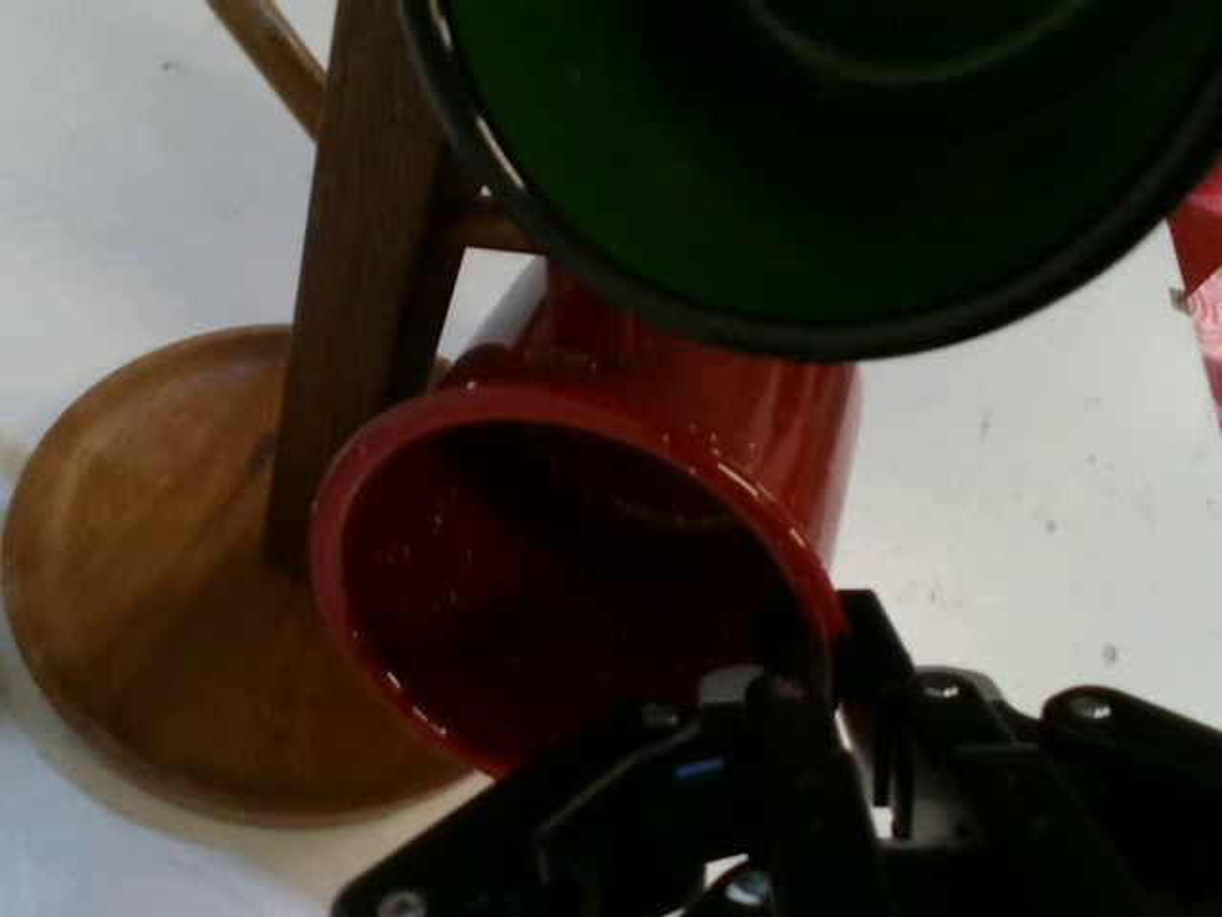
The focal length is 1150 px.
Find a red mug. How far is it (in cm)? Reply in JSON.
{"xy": [548, 543], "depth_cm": 24.1}
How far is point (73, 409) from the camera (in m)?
0.32
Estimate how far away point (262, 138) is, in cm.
41.9
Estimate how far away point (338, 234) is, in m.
0.21
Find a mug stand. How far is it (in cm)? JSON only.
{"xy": [172, 635], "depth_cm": 28.4}
